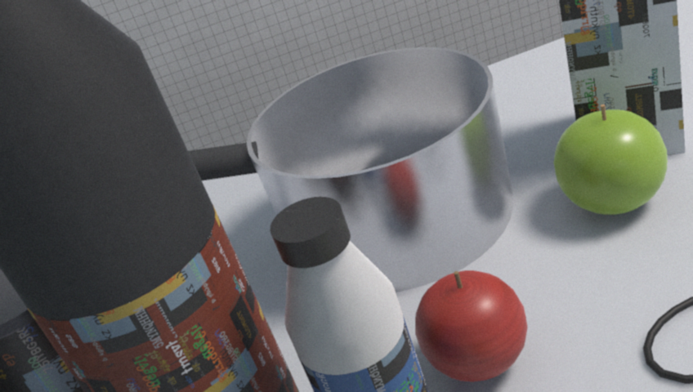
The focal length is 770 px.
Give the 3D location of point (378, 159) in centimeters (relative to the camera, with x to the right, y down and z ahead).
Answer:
(2.6, -3.0, 62.8)

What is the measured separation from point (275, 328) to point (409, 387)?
180 millimetres

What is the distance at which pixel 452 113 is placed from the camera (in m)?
0.58

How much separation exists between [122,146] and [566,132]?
31.0 centimetres

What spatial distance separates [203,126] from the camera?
90.4cm

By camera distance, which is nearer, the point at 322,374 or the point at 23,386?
the point at 322,374

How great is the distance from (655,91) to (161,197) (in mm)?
358

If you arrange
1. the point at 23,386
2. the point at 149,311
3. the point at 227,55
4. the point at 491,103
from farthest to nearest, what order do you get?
1. the point at 227,55
2. the point at 491,103
3. the point at 23,386
4. the point at 149,311

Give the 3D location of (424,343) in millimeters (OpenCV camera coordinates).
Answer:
(41, 77, 402)

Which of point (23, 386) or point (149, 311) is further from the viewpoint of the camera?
point (23, 386)

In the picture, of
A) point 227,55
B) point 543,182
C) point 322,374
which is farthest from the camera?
point 227,55

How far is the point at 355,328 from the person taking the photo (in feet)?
1.01

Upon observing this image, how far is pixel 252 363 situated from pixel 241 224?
0.927 ft

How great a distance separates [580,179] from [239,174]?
223 millimetres

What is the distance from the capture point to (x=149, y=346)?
307 mm

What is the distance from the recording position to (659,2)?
0.47m

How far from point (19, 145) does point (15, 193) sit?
0.061 ft

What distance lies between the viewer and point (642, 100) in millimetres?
514

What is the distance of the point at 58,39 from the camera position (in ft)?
0.86

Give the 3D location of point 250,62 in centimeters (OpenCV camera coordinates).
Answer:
(-11.0, -15.3, 87.9)

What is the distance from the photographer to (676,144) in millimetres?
527

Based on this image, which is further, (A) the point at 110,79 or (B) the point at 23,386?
(B) the point at 23,386

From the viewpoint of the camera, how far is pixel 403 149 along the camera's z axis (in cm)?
62.3
